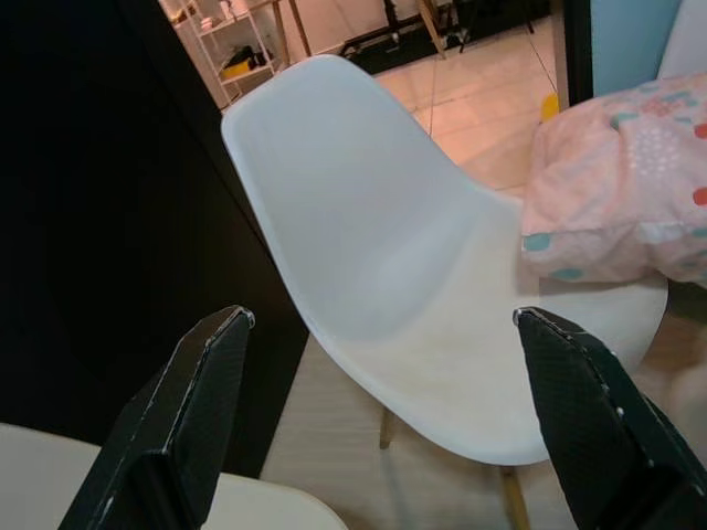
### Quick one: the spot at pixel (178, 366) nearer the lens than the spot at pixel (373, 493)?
yes

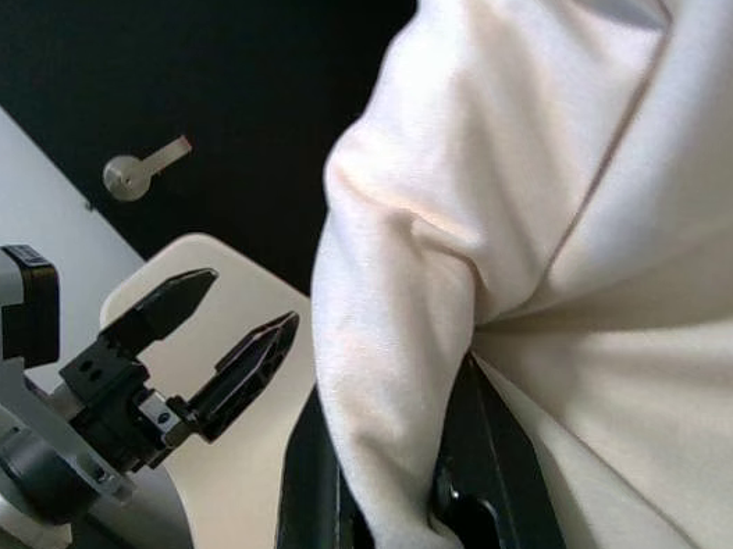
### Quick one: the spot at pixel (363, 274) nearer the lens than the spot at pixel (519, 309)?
yes

